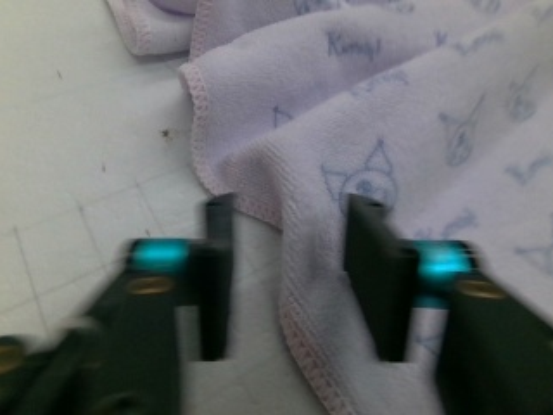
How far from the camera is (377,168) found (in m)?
0.121

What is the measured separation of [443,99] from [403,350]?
10.9 centimetres

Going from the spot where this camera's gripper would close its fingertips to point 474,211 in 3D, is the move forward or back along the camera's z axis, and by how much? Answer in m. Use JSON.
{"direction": "forward", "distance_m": 0.021}

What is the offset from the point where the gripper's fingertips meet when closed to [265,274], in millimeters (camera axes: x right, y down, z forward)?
(-6, 13, 4)

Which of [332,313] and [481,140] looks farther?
[481,140]

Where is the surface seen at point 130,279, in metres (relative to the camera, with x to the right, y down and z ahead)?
(-0.027, 0.013, 0.067)

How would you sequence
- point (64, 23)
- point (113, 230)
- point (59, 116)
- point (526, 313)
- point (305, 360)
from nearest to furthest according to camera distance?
1. point (526, 313)
2. point (305, 360)
3. point (113, 230)
4. point (59, 116)
5. point (64, 23)

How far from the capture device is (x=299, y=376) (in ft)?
0.322

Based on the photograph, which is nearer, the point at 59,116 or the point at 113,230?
the point at 113,230

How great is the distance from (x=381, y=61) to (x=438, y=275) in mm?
119

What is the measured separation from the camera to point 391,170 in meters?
0.124

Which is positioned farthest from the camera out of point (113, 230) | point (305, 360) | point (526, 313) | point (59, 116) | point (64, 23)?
point (64, 23)

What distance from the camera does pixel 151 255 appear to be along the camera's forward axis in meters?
0.072

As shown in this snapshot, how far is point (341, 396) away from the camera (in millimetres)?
85

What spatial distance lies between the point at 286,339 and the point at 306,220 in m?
0.032

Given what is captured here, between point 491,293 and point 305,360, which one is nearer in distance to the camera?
point 491,293

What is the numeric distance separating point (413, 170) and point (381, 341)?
7.0 cm

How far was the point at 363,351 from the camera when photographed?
9.1 cm

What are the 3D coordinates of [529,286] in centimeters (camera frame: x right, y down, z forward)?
(8.5, 2.6, 13.1)

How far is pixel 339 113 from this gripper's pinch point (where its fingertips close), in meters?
0.044

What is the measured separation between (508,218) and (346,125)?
76mm

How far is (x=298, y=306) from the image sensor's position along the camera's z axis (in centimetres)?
9.1

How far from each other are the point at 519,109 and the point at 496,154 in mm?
33

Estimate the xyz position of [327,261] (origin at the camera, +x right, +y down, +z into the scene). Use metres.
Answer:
(0.013, 0.014, 0.100)

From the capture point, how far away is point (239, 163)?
0.368 feet

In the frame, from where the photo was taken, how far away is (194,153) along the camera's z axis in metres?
0.119

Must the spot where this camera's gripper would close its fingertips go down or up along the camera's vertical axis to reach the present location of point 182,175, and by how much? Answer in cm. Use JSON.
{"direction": "up", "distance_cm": 1.9}
